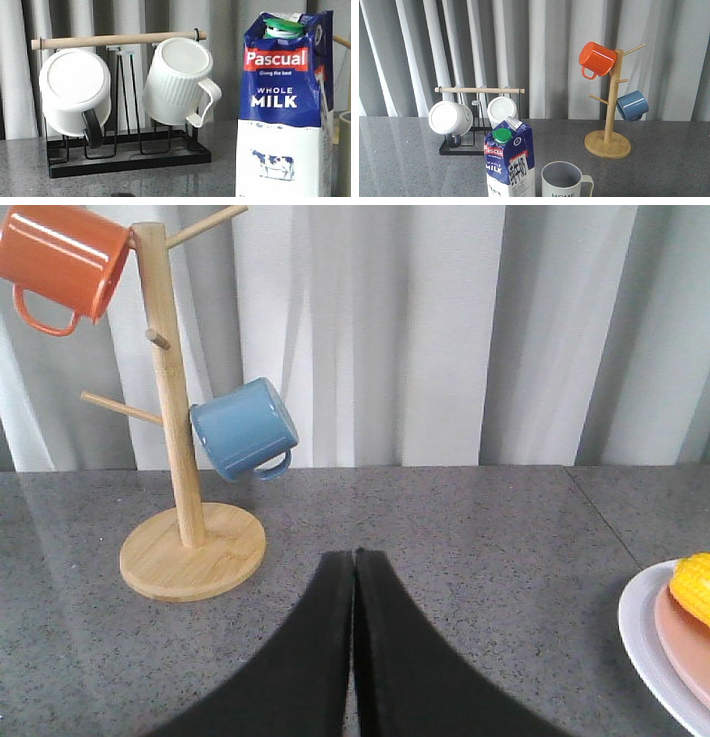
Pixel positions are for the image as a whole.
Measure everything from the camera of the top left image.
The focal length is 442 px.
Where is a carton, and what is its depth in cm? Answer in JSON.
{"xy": [283, 129], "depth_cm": 39.9}
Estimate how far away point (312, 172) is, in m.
0.395
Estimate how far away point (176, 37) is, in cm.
59.3
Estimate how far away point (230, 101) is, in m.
0.869
